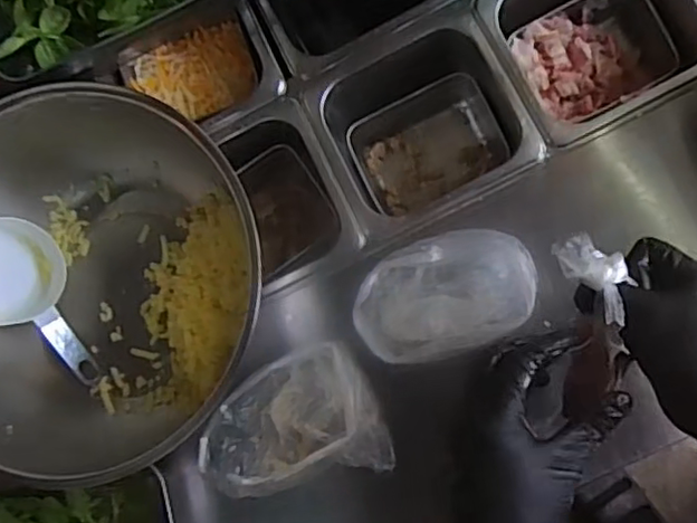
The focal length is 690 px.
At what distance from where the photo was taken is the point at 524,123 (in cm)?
60.2

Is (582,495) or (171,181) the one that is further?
(582,495)

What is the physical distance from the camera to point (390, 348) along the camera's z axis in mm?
582

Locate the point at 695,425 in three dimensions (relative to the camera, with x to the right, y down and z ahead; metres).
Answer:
(0.217, 0.102, 0.421)

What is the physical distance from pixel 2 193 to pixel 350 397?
358 mm

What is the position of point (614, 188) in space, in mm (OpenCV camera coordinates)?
(231, -63, 592)

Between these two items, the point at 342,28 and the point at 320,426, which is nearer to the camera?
the point at 320,426

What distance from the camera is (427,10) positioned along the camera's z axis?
638 mm

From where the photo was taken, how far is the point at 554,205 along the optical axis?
0.60 meters

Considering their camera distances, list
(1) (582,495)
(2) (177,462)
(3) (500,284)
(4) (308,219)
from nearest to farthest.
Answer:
(3) (500,284) → (2) (177,462) → (4) (308,219) → (1) (582,495)

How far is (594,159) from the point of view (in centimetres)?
58.7

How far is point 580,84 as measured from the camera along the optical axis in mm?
664

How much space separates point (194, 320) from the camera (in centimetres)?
58.6

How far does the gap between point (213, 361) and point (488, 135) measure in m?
0.35

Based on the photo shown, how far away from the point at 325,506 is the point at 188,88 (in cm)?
93.4

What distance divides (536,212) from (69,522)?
49.8 cm

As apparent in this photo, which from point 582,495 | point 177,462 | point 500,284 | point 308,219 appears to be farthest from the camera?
point 582,495

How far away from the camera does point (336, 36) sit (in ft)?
2.50

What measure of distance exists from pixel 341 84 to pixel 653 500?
1.08m

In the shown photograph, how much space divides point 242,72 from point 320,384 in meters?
0.35

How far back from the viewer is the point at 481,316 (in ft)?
1.90

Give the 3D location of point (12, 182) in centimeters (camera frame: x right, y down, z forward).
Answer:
(-30.0, -7.0, 63.2)

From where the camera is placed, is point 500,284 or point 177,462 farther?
point 177,462
